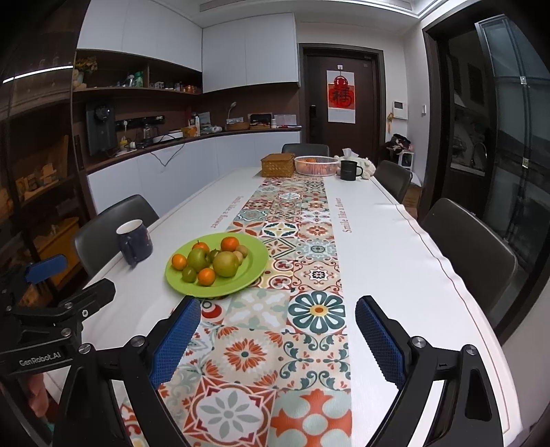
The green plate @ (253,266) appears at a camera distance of 408 millimetres.
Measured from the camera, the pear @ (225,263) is 373 millimetres away.
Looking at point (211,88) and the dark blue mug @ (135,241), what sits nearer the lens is the dark blue mug @ (135,241).
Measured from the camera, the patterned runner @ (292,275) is 401 millimetres away.
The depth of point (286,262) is 439 millimetres.
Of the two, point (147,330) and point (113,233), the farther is point (113,233).
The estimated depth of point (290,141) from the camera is 1961 millimetres.
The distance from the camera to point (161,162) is 1191 millimetres.
